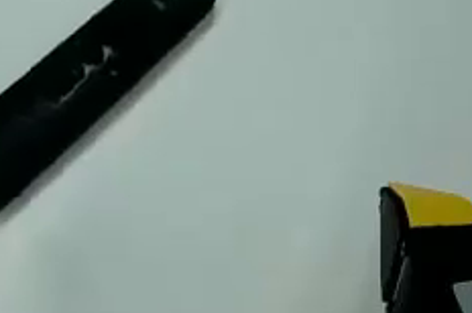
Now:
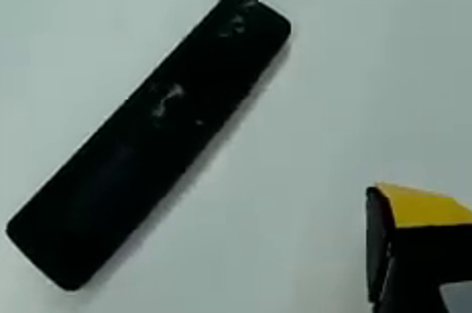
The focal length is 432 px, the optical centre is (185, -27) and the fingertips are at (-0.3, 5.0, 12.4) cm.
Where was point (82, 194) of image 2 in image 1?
[2, 130]
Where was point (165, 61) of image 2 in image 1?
[92, 19]
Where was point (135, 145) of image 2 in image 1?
[55, 92]
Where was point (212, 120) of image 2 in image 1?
[129, 76]
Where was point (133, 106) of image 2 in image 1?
[56, 60]
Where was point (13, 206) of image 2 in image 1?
out of view
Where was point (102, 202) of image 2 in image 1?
[18, 139]
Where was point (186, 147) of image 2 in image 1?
[102, 99]
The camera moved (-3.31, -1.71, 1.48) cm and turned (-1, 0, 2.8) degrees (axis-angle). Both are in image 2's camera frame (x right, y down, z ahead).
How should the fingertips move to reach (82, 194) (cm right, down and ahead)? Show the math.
Same point in image 1: (2, 130)
Lens distortion: too large to triangulate
Depth by eye ≈ 14.4 cm
Right of the camera ≈ -3.9 cm
Down from the camera ≈ 8.3 cm
Offset = (right, down, depth) − fingertips = (-3.9, 8.3, 14.4) − (-0.3, 5.0, 12.4) = (-3.6, 3.3, 2.0) cm
Would the fingertips close on that exact spot? no
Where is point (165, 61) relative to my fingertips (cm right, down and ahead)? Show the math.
Same point in image 1: (92, 19)
Lens distortion: small
Corrected for the turn = (92, 19) rotated by (1, 0, -2.8) degrees = (94, 16)
Shift in x = 94 − 165 = -71 px
Pixels from centre = 94 − 185 = -91 px
Depth = (focal length × move right − pixels from centre × move ahead) ÷ shift = (432 × (-3.31) − (-91) × 1.48) ÷ (-71) = (-1429.92 − (-134.68)) ÷ (-71) = -1295.24 ÷ (-71) = 18.2 cm
Right of the camera = (x − centre x) × depth ÷ focal length = (165 − 185) × 18.2 ÷ 432 = -0.8 cm
Down from the camera = (y − centre y) × depth ÷ focal length = (61 − (-27)) × 18.2 ÷ 432 = 3.7 cm
Offset = (right, down, depth) − fingertips = (-0.8, 3.7, 18.2) − (-0.3, 5.0, 12.4) = (-0.5, -1.3, 5.8) cm
Would the fingertips close on that exact spot? no
